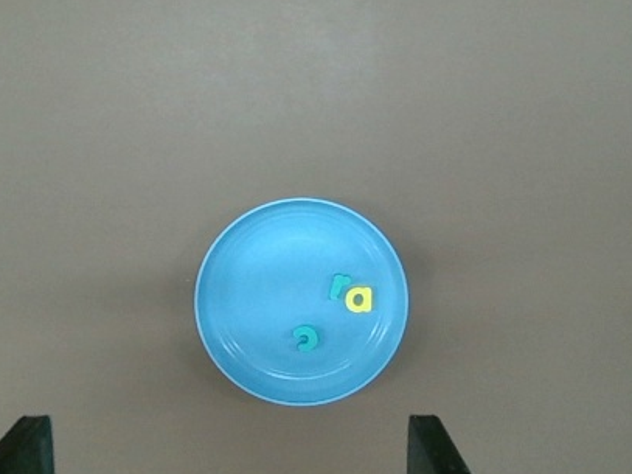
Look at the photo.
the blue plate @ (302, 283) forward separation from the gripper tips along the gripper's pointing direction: 16.2 in
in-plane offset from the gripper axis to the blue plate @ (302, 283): 1.6 in right / 2.1 in down
